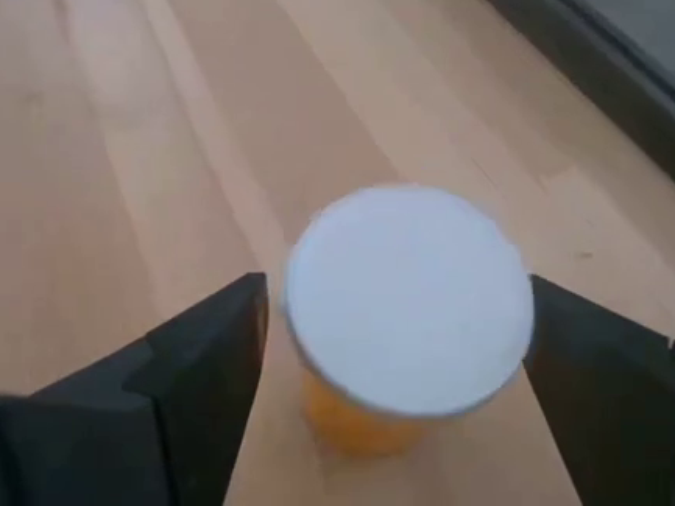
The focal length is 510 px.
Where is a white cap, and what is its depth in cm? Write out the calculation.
Location: (410, 295)
Edges: (286, 301), (532, 301)
Size in the image = 532 − 286 = 246 px
True size ≈ 4.8 cm
Depth = focal length × true size ÷ size in the image = 510 × 4.8 ÷ 246 = 10.0 cm
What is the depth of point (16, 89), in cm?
20.1
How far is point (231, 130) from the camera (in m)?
0.203
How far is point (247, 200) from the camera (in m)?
0.185
